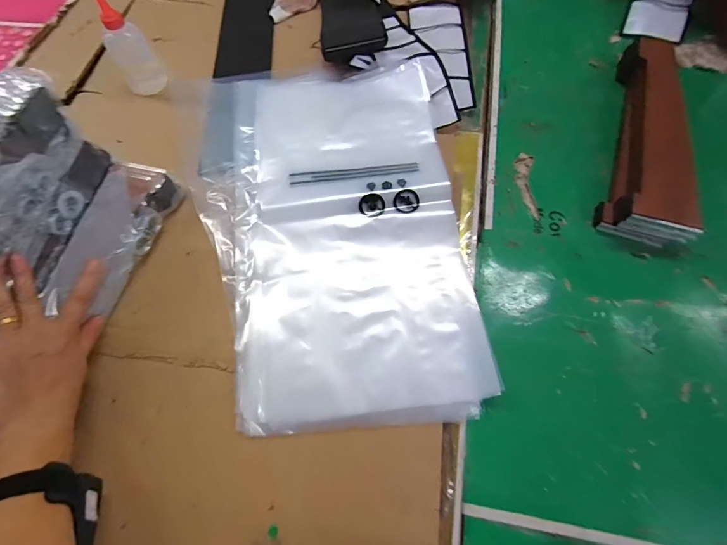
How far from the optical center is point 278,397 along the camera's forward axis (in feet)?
1.32

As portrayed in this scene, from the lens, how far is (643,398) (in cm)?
39.9

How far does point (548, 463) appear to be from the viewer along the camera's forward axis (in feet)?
1.26

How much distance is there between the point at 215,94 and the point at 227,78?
0.04m

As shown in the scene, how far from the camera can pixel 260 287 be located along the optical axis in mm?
456

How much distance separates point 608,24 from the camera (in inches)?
25.12

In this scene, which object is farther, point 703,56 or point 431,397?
point 703,56

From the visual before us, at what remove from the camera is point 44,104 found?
37.5cm

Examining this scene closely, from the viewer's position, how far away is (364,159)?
0.52 meters

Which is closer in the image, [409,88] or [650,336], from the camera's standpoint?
[650,336]

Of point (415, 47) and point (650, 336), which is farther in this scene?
point (415, 47)

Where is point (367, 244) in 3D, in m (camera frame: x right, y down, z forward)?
(0.005, -0.036, 0.473)

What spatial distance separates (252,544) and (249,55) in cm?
69.6

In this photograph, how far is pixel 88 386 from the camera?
0.42 m

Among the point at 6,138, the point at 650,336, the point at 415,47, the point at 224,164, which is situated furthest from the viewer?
the point at 415,47

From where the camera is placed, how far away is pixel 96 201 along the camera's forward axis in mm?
471

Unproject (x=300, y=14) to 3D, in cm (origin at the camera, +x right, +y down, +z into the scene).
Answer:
(-11.6, -46.9, 67.4)

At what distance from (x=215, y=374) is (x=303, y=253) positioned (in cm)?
17.6

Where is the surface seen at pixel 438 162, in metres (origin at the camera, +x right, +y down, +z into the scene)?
(0.102, -0.149, 0.503)

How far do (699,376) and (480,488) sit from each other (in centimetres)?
26.4

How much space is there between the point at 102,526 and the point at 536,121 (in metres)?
0.74

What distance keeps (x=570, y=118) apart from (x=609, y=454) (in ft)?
1.52

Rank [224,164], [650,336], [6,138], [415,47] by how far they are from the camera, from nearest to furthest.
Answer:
[6,138], [650,336], [224,164], [415,47]
